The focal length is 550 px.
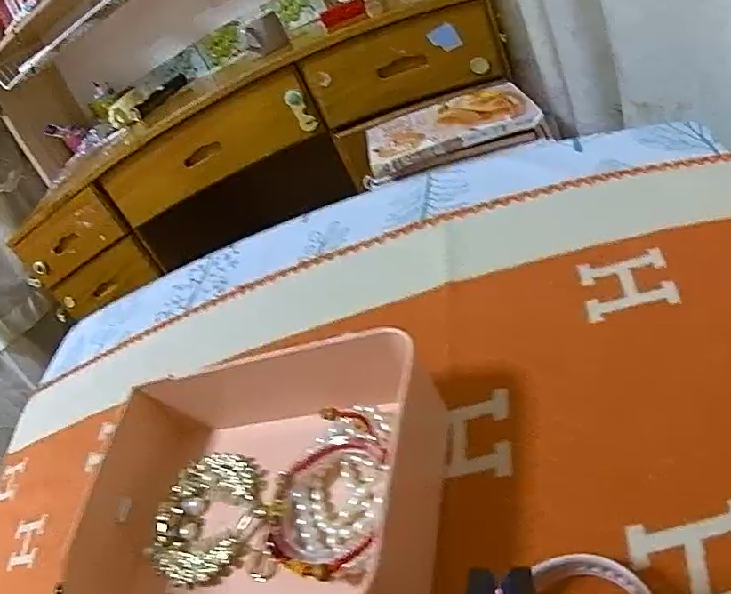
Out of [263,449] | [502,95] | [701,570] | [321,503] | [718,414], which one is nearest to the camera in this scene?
[701,570]

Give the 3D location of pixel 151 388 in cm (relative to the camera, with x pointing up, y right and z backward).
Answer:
(-4.4, -12.2, -28.9)

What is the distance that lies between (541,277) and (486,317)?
0.124 feet

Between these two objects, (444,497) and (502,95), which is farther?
(502,95)

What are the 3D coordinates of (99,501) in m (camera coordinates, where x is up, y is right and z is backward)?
(-0.093, -0.145, -0.248)

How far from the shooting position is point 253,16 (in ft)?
4.468

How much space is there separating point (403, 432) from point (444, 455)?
0.043 m

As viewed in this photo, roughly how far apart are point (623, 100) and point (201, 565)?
516 mm

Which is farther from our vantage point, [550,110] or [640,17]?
[550,110]

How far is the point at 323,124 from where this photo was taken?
1018 millimetres

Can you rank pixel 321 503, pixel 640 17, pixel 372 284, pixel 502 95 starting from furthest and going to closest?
pixel 502 95, pixel 640 17, pixel 372 284, pixel 321 503

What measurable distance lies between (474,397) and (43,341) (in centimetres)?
144.6

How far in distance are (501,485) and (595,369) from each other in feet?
0.222

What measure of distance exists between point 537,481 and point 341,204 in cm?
31.8

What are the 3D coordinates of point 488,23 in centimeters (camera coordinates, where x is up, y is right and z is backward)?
(49.8, 18.0, -86.8)

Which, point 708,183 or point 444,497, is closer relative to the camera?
point 444,497

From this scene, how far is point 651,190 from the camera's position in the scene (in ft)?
0.990

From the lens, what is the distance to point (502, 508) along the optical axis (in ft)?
0.626

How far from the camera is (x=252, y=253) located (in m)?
0.468

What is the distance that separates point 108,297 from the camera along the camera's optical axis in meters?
1.276

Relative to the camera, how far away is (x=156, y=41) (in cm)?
139.5

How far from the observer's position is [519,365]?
0.241 metres

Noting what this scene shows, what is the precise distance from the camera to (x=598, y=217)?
0.987ft
